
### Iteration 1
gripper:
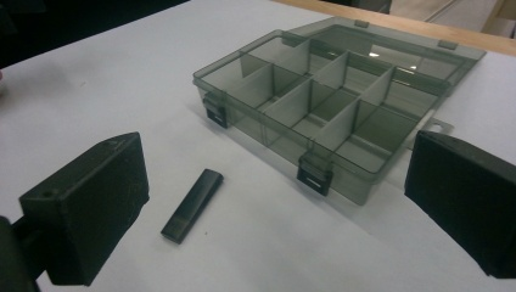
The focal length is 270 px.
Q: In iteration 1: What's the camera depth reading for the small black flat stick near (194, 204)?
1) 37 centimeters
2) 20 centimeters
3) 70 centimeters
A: 2

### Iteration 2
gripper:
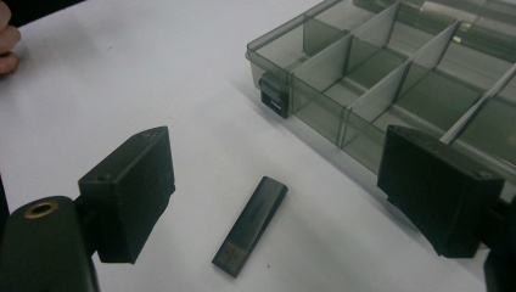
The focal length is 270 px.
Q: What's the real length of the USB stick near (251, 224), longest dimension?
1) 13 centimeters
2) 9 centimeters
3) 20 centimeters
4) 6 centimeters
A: 4
